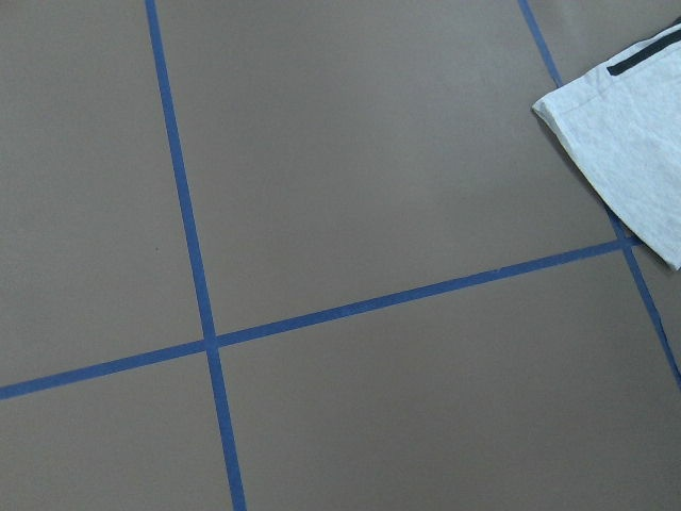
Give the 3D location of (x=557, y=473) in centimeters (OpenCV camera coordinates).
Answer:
(18.5, 18.4, 42.3)

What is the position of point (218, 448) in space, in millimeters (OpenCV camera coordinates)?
(-101, 156, 407)

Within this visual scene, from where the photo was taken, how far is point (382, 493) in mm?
408

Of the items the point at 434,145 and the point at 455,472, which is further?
the point at 434,145

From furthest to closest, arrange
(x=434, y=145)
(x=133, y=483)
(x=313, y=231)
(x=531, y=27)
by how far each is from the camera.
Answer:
(x=531, y=27), (x=434, y=145), (x=313, y=231), (x=133, y=483)

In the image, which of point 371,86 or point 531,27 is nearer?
point 371,86

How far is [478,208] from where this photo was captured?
0.484 m

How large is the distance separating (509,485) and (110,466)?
0.329 metres

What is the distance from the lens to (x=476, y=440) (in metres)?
0.425

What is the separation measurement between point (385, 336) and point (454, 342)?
63mm

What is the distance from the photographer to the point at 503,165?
0.500 metres

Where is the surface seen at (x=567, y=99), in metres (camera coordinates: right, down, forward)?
(0.239, -0.168, 0.521)

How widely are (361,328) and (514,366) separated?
0.466ft

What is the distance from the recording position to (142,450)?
1.316 feet

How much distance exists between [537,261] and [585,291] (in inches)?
2.06

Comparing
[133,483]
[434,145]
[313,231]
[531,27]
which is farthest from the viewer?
[531,27]

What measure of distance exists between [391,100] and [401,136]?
4.2 cm

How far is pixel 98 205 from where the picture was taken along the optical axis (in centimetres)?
45.4

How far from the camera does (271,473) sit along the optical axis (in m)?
0.405

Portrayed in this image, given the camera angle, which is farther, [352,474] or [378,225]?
[378,225]

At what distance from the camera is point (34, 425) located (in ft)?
1.310

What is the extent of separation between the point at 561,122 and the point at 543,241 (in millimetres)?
130

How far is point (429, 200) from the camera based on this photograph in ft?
1.582
